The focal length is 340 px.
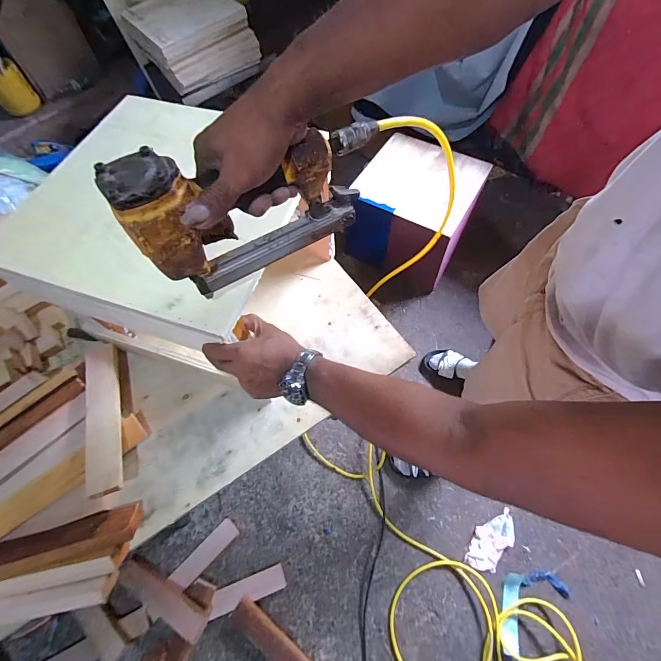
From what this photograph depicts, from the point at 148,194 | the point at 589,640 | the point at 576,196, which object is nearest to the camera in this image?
the point at 148,194

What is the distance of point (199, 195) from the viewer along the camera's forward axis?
29.5cm

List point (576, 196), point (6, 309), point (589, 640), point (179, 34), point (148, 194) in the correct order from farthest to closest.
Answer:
point (576, 196) → point (179, 34) → point (589, 640) → point (6, 309) → point (148, 194)

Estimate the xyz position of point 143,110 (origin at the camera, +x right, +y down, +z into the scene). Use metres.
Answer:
(-0.344, -0.404, 0.630)

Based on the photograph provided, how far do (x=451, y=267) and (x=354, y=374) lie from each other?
1.241 metres

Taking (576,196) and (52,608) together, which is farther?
(576,196)

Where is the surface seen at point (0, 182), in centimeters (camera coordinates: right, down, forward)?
(-128.0, -57.3, 133.1)

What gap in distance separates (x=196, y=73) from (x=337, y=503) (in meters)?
1.874

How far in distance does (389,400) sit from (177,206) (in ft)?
0.868

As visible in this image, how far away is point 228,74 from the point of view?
1632mm

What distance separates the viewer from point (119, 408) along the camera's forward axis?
26.36 inches

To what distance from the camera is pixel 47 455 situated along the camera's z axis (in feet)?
2.056

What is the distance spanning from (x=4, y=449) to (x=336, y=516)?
0.842 meters

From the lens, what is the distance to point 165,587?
0.998m

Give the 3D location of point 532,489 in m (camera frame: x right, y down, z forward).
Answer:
(0.144, 0.114, 0.245)

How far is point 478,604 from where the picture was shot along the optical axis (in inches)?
37.92

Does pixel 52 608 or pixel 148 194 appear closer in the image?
pixel 148 194

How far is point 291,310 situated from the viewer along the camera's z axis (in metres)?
0.801

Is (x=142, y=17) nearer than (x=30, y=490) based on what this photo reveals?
No

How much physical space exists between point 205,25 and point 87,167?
138.5 cm

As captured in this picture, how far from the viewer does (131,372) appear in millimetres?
766

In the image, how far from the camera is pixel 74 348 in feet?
2.623

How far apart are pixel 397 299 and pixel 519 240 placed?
2.107 feet
